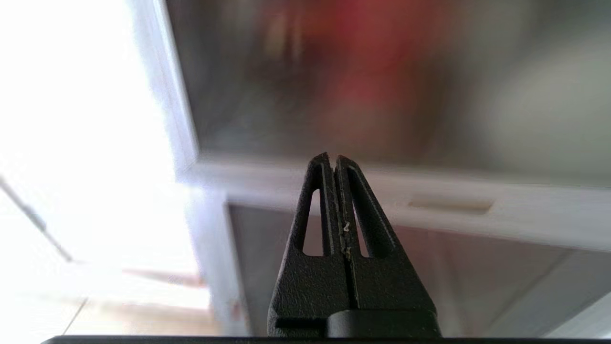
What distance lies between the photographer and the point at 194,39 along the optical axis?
276 mm

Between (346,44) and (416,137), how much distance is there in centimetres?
11.1

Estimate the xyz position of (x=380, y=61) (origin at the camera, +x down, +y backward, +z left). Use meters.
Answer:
(-0.098, -0.275, -0.065)

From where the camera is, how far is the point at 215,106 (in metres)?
0.296

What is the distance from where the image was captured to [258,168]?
335 mm

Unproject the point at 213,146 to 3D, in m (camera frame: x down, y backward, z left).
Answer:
(-0.027, -0.330, 0.100)

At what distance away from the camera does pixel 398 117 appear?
11.49 inches

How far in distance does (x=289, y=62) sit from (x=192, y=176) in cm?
17.5

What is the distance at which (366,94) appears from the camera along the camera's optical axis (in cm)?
27.2

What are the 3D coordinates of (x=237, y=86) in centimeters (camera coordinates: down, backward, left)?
(-7.8, -28.1, 6.4)

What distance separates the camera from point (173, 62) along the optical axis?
273mm

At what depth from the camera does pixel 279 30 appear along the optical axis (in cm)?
27.1

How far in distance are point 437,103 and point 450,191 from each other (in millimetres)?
103

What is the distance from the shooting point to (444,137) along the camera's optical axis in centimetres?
30.7

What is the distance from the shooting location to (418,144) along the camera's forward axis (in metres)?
0.306
